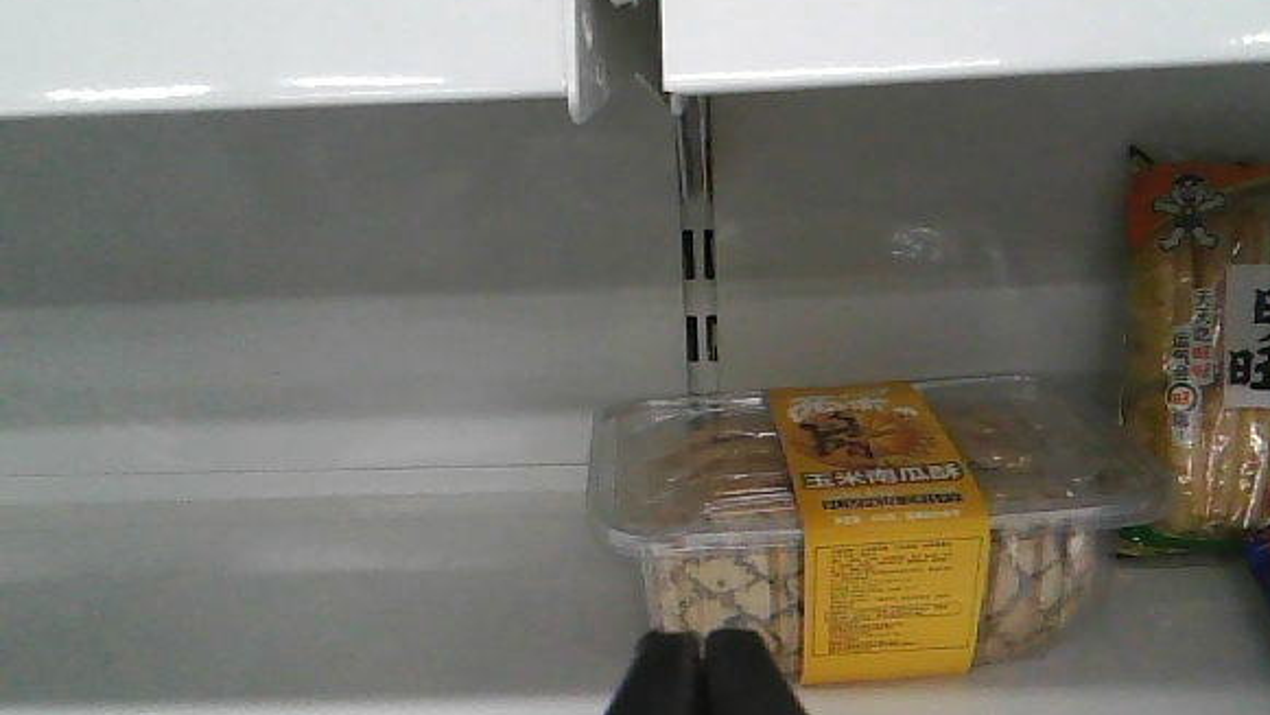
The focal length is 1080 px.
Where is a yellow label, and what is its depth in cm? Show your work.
Pixel: (897, 517)
Opposite edges: (806, 538), (988, 516)
Size in the image = √((988 − 806)² + (538 − 516)²) = 183 px
Actual size ≈ 7.1 cm
Depth = focal length × actual size / size in the image = 1080 × 7.1 / 183 = 41.9 cm
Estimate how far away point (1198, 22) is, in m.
0.19
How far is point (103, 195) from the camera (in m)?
0.60
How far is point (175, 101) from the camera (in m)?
0.23
